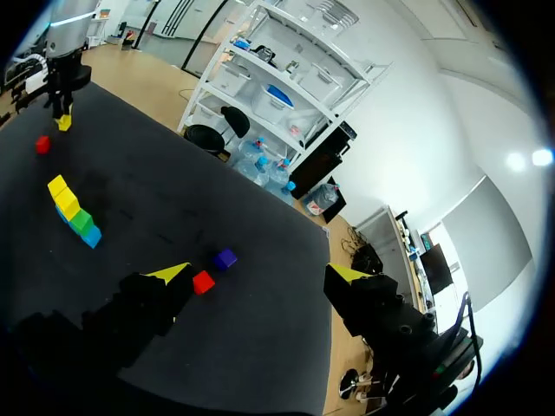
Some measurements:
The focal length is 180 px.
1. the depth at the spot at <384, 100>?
4.9 feet.
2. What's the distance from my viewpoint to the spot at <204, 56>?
7.9 feet.
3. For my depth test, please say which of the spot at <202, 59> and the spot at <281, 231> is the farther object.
The spot at <202, 59>.
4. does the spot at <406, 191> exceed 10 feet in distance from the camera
No.
